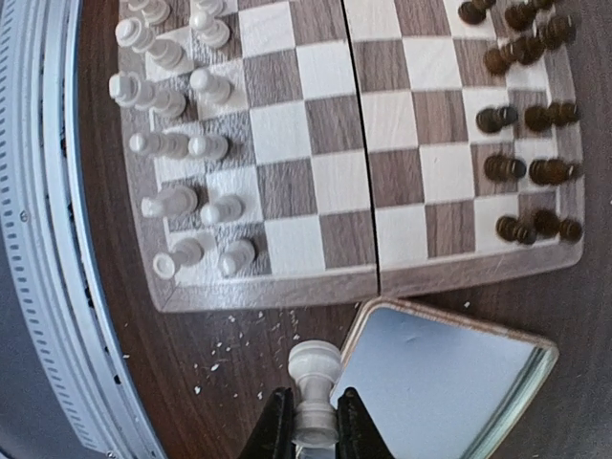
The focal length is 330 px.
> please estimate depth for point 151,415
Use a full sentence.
The range from the camera to point 151,415 is 9.6 in.
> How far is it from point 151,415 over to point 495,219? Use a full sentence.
The Euclidean distance from point 151,415 to point 495,219 measures 12.7 in.
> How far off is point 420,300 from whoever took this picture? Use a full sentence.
Point 420,300 has a depth from the camera of 8.0 in.
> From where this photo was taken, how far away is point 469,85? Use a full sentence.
Relative to the camera, point 469,85 sits at a depth of 6.0 in.
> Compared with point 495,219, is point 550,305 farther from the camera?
Yes
